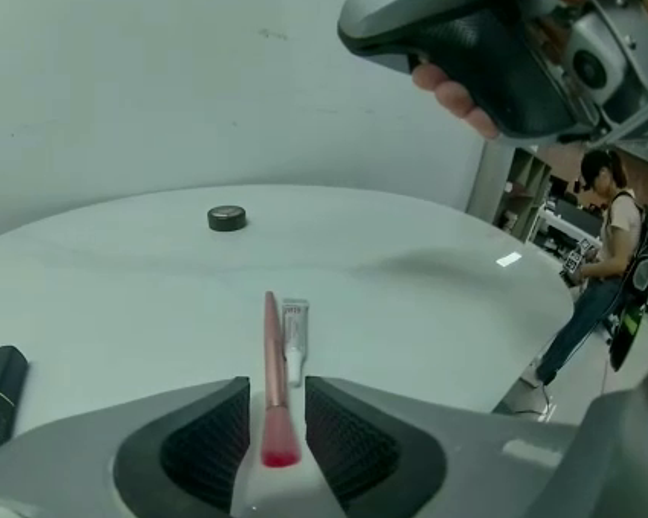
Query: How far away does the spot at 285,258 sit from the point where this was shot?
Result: Close to 23.3 centimeters.
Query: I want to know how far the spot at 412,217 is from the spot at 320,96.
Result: Around 34.3 centimeters, point to point.
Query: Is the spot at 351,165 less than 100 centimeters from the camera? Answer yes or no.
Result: yes
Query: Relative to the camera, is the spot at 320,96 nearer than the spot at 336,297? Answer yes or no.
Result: no
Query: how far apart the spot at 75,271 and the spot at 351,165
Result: It's about 61.3 centimeters.
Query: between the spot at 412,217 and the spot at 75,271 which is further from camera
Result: The spot at 412,217, by depth.
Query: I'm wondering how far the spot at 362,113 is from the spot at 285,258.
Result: Around 51.0 centimeters, point to point.
